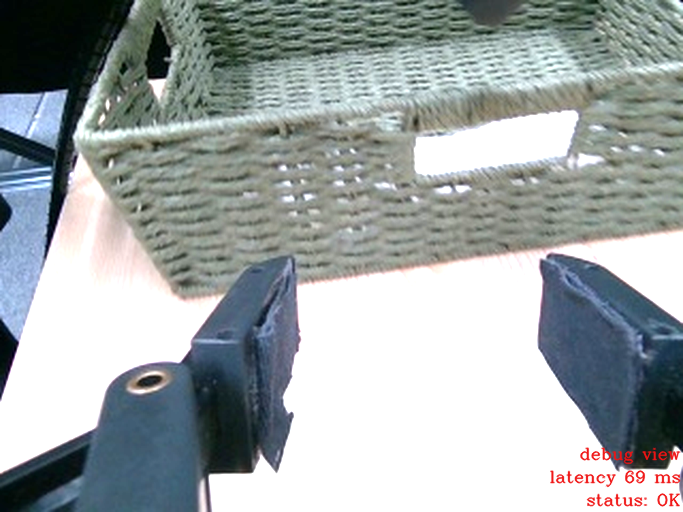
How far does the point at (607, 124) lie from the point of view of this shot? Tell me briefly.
Depth: 220 mm.
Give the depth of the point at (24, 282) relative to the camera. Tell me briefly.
1159 mm.
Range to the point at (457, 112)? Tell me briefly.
Estimated at 208 mm.
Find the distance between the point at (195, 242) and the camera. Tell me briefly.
Depth: 255 mm.
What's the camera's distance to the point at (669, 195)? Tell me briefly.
The depth is 262 mm.
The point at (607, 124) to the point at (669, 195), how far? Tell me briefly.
That's roughly 82 mm.
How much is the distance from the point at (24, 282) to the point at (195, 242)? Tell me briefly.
It's about 1129 mm.
